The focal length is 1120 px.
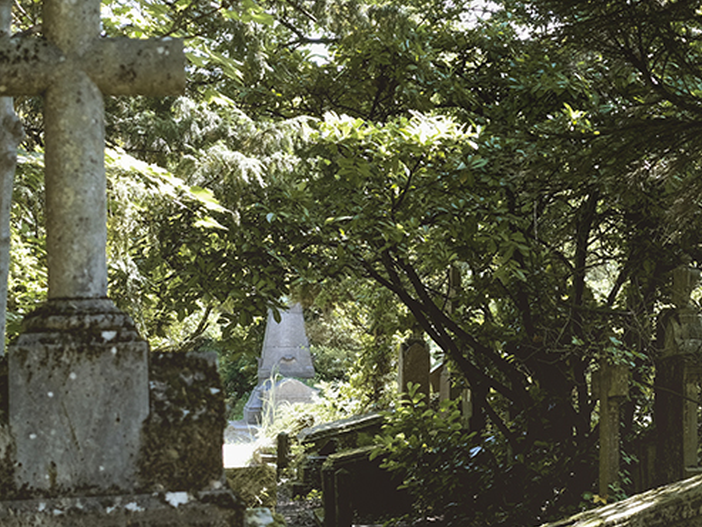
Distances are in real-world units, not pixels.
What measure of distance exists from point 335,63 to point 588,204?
9.82ft

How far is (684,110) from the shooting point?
666cm

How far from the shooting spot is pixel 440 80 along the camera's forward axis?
10223 mm

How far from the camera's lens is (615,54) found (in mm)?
6967

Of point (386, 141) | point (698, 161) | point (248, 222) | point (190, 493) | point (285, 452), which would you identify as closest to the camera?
point (190, 493)

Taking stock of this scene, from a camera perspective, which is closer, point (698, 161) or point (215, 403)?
point (215, 403)

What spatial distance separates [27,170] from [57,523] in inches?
200

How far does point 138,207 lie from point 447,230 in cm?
258

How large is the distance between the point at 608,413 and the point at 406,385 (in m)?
5.46

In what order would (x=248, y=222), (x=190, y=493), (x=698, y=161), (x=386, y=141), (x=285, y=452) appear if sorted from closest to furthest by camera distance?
(x=190, y=493)
(x=698, y=161)
(x=386, y=141)
(x=248, y=222)
(x=285, y=452)

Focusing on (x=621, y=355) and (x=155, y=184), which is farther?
(x=621, y=355)

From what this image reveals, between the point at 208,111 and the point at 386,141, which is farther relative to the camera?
the point at 208,111

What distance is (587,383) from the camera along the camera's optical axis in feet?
38.3

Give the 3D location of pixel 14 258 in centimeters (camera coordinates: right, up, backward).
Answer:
(-296, 5, -1044)

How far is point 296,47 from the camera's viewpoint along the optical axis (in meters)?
12.2

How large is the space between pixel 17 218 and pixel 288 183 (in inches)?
92.9

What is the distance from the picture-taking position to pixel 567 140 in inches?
296

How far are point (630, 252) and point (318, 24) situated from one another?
3.85m

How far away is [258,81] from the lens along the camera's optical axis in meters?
11.1

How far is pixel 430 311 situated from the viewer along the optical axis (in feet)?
37.9

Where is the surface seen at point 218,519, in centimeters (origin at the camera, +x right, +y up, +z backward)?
(-42, -83, -373)

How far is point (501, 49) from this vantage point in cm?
1058

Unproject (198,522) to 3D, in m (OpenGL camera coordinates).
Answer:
(-0.48, -0.83, -3.73)
